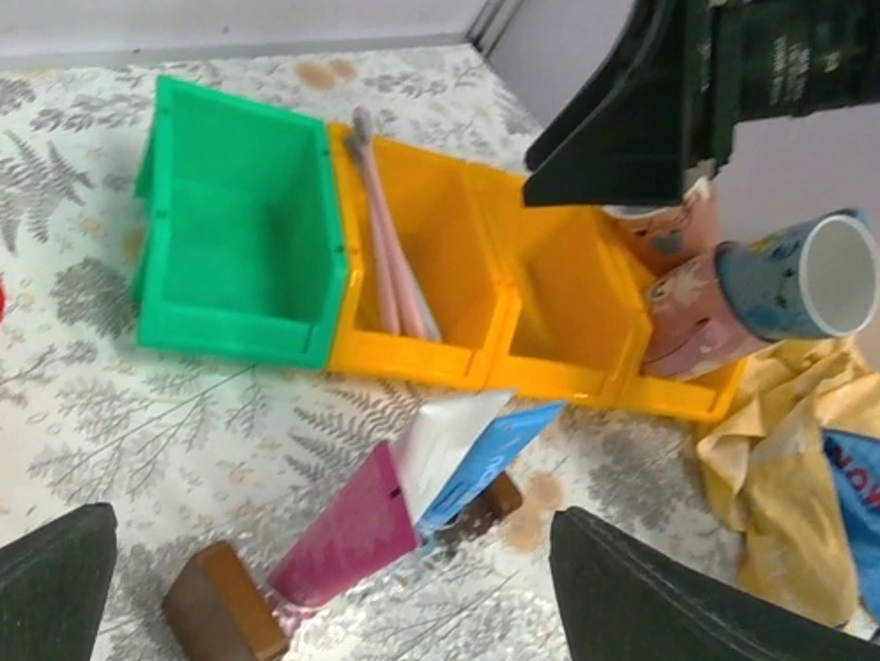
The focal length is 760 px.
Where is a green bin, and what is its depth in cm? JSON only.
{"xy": [244, 267], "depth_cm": 54.3}
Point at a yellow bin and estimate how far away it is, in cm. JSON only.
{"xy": [426, 179], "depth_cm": 58.1}
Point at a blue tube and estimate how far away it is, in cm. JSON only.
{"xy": [515, 426], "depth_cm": 35.2}
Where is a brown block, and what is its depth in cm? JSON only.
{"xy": [218, 612], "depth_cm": 34.0}
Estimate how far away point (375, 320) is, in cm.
56.1
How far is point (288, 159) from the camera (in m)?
0.550
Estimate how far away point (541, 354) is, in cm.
62.8
